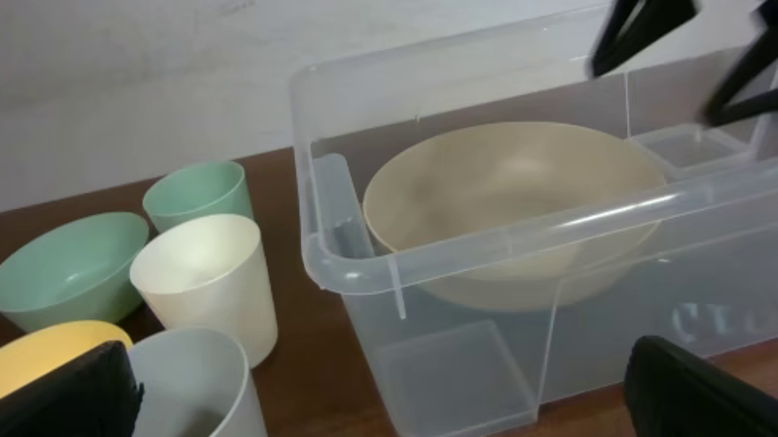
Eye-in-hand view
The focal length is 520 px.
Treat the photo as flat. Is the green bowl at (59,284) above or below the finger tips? In the photo, the green bowl at (59,284) is above the finger tips.
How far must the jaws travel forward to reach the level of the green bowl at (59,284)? Still 28.2 centimetres.
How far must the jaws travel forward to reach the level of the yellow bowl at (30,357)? Still 16.4 centimetres.
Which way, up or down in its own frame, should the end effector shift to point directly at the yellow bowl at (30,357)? It's down in the gripper's frame.
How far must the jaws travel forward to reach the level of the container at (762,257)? Still 12.4 centimetres.
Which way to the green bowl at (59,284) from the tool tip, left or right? left
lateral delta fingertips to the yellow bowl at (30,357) 21.9 centimetres left, roughly.
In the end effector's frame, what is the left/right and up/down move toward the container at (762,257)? Shift 17.2 centimetres right and 5.9 centimetres down.
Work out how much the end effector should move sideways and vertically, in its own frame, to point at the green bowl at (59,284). Move 27.9 centimetres left and 19.5 centimetres down.
